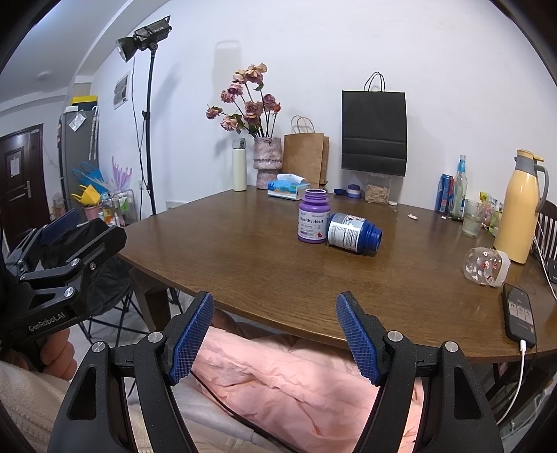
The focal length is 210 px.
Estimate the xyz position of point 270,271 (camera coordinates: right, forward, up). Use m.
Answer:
(-0.008, 0.326, -0.054)

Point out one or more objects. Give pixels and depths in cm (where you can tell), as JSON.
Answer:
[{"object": "phone", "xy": [519, 319]}, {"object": "worktop", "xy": [244, 271], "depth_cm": 32.6}]

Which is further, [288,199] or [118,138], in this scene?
[118,138]

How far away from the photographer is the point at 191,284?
0.287 meters

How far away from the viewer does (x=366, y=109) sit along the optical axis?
0.641 meters

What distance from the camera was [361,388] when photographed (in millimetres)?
181

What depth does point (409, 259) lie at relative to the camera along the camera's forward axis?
1.168 ft

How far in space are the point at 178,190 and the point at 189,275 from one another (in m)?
1.253

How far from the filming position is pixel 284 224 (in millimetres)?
527

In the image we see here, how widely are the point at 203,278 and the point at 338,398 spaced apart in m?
0.247

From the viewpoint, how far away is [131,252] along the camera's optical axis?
37.2 cm

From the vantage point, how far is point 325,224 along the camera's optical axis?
411 millimetres

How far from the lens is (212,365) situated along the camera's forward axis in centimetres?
26.3

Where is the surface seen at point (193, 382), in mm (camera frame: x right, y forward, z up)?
(-135, 273, -240)

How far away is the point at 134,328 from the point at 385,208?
4.755ft

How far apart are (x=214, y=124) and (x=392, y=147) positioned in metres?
0.947

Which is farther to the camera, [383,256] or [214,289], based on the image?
[383,256]
